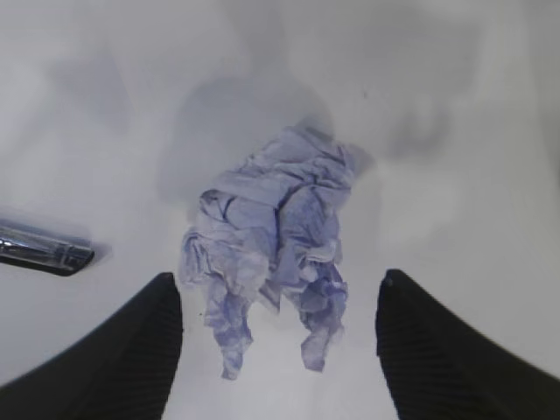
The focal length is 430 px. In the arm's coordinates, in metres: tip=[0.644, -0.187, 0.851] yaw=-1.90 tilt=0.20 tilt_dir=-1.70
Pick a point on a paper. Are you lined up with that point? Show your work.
Paper: pixel (272, 230)
Spot straight below the gripper: (268, 260)
Gap right in the image ≈ 0.002 m
Gap up in the image ≈ 0.009 m
Image right, in the arm's axes = (cos(yaw), sin(yaw)) = (cos(-1.90), sin(-1.90)) = (-0.323, -0.946)
Image up, in the arm's axes = (-sin(yaw), cos(yaw)) = (0.946, -0.323)
Move = gap right × image right + gap up × image up = 0.002 × (-0.323, -0.946) + 0.009 × (0.946, -0.323) = (0.008, -0.005) m
Goal = tip + move = (0.644, -0.187) + (0.008, -0.005) = (0.652, -0.192) m
Length of the move = √(0.008² + (-0.005)²) = 0.009 m
Lined up (within 0.02 m)? 0.009 < 0.02, so yes
